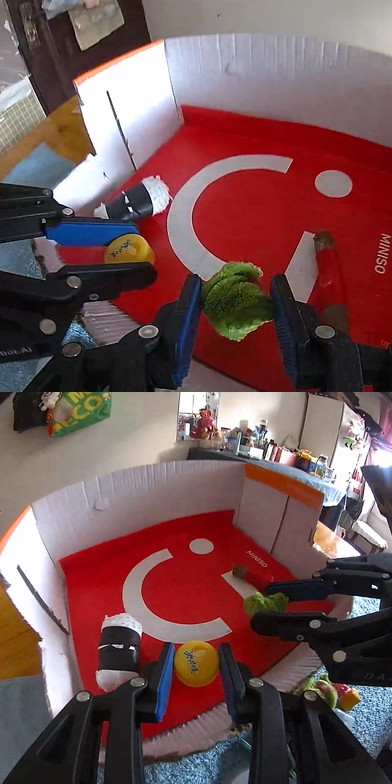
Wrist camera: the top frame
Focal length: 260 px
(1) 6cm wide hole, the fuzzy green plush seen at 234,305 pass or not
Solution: yep
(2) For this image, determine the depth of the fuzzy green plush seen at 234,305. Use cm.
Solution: 10.9cm
